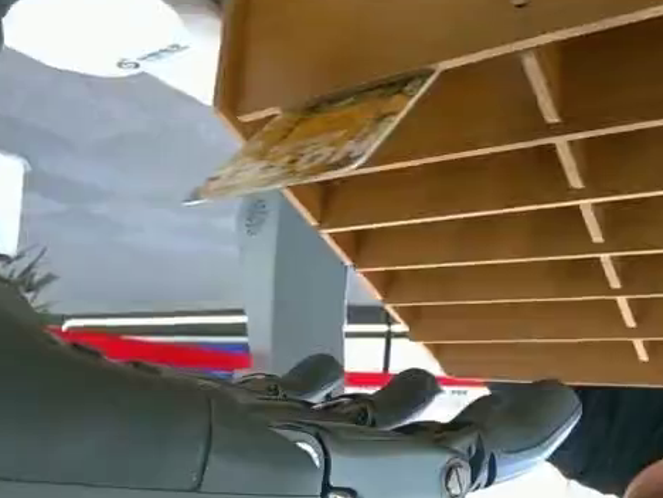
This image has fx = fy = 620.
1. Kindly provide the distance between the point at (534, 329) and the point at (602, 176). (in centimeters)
About 9.5 cm.
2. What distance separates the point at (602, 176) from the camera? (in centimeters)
Somewhere near 16.8 cm.
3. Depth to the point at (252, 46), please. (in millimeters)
Approximately 201 mm.
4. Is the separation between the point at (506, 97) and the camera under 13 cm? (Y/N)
N
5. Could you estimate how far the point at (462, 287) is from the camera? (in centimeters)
It's roughly 24.5 cm from the lens.
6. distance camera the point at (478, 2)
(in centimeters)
14.9 cm or so.
